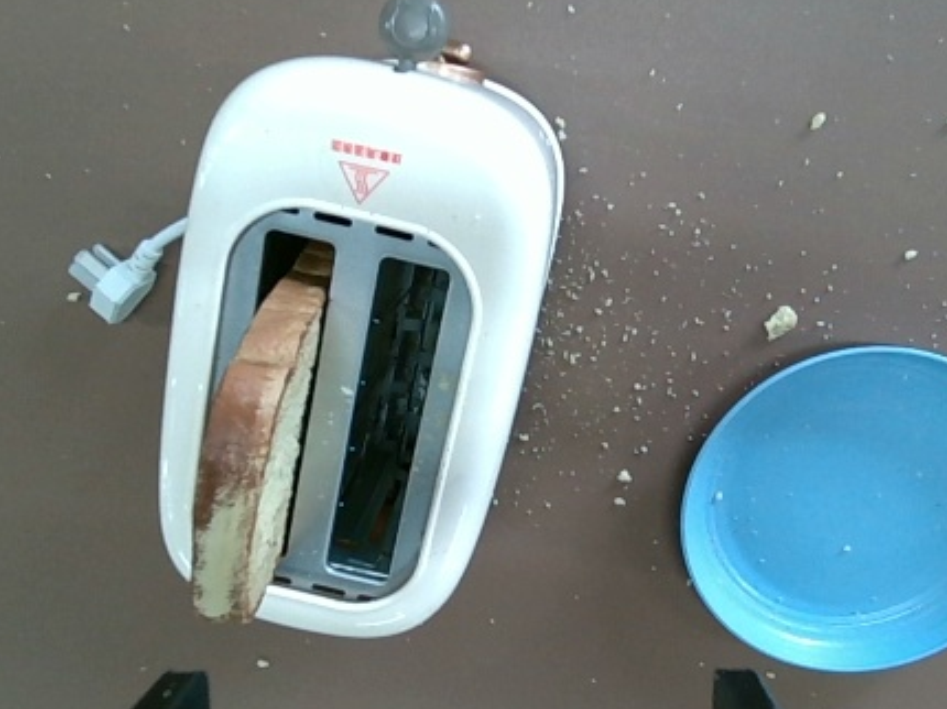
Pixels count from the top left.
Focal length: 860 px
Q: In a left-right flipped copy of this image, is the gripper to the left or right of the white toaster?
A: Left.
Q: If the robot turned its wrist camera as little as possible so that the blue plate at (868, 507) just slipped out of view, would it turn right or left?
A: Left.
